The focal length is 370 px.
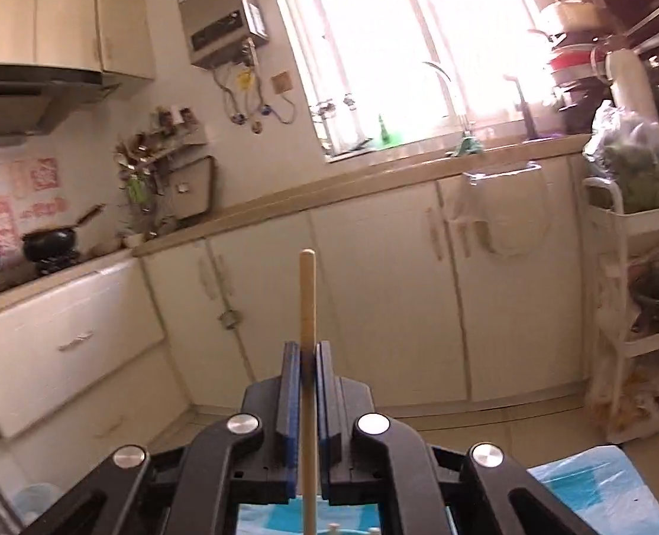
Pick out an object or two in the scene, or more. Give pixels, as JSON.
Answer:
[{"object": "chopstick", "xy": [306, 305]}, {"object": "tablecloth", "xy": [591, 508]}]

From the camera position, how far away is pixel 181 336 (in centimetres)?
130.6

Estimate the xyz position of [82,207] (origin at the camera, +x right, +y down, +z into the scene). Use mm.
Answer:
(-1301, -317, 1586)

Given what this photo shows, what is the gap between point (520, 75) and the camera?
3.827ft

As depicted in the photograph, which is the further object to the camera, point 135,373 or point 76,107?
point 76,107

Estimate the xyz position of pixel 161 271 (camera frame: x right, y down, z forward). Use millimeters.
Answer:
(-619, 16, 1247)

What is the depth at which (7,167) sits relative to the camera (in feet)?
3.77

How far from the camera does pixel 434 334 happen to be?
99.5 cm

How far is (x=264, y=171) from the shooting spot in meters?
1.61

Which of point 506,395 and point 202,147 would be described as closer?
point 506,395

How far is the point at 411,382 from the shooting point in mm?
1064

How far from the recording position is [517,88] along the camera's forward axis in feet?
3.50

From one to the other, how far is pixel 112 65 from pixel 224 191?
0.91 metres

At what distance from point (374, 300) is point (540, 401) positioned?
634 millimetres

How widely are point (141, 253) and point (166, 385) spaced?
21.27 inches

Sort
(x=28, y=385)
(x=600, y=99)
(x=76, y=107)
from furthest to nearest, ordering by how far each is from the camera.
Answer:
(x=76, y=107), (x=600, y=99), (x=28, y=385)

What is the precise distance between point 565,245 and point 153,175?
1765mm

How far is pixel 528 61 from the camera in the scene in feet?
3.86
